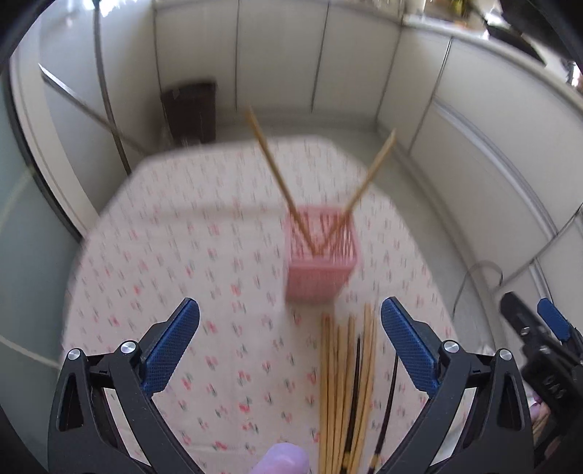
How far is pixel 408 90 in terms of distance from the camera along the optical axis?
32.15 inches

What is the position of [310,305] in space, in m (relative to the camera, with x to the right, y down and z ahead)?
(0.025, 0.087, 0.283)

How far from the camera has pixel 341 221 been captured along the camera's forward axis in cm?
25.1

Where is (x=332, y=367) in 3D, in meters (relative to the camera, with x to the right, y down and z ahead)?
(0.050, 0.155, 0.235)

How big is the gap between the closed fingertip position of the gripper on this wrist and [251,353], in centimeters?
15.6

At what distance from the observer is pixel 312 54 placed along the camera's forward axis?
2.658 ft

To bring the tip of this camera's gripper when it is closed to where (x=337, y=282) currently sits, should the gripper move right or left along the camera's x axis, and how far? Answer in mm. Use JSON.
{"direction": "right", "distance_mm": 52}

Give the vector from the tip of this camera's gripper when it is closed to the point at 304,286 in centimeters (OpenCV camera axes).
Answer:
(1.5, 2.0, 11.9)

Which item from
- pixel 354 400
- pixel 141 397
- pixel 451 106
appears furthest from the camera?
pixel 451 106

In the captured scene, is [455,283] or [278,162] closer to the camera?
[278,162]

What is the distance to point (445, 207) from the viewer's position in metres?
0.769

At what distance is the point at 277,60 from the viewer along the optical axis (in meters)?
0.823

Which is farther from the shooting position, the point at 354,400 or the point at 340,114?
the point at 340,114

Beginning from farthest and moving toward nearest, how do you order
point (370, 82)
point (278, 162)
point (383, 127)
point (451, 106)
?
point (383, 127), point (370, 82), point (451, 106), point (278, 162)

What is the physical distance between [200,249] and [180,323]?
0.247 m

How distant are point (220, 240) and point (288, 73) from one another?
39.16 inches

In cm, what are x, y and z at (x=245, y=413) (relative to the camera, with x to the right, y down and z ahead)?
(-5.2, 19.9, 19.4)

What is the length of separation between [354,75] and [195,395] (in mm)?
1338

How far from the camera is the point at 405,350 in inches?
3.04

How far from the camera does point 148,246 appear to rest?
1.005ft

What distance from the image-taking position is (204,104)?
29.09 inches

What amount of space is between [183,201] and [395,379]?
0.430m

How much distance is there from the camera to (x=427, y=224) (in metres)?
0.766

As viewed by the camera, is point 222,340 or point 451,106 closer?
point 222,340

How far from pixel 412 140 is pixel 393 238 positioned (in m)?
0.813

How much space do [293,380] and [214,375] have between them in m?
0.092

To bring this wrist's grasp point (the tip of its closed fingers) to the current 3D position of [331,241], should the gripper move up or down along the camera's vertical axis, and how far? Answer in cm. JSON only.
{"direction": "up", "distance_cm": 3.1}
